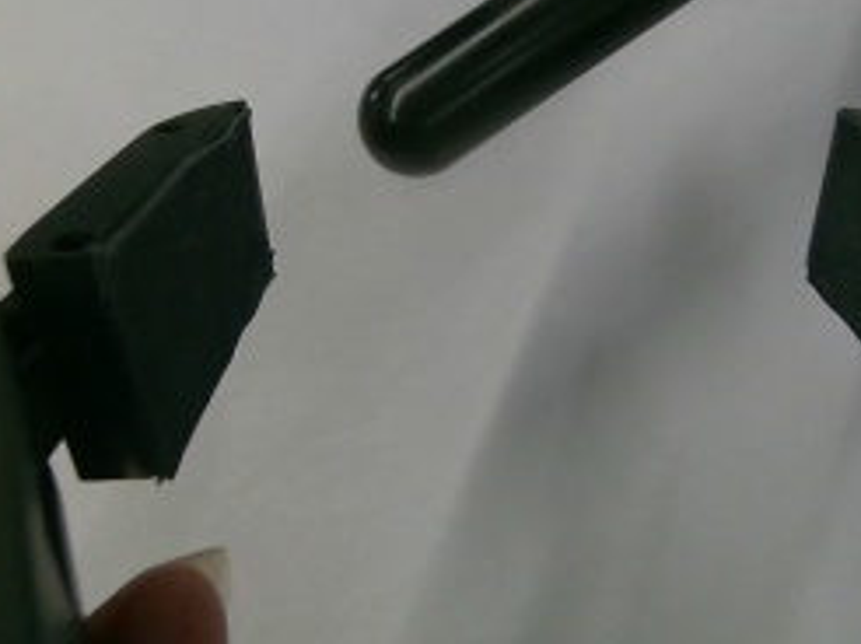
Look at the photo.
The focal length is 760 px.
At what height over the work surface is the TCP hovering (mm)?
The drop is 49 mm.

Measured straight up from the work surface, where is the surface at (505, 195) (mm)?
It's 0 mm up.

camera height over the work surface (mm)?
It's 143 mm up.

